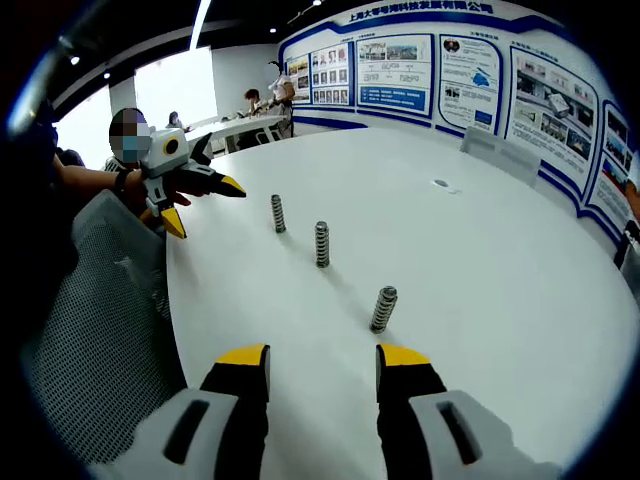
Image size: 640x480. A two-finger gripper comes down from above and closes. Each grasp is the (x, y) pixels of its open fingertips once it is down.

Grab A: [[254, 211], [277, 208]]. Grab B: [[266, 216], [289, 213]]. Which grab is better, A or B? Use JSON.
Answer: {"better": "B", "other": "slips"}

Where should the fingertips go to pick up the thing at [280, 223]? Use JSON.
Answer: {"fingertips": [[263, 214], [292, 214]]}

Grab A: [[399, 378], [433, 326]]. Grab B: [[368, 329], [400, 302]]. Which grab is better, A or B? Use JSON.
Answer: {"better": "B", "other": "misses"}

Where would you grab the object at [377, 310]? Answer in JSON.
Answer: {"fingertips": [[374, 301], [390, 324]]}

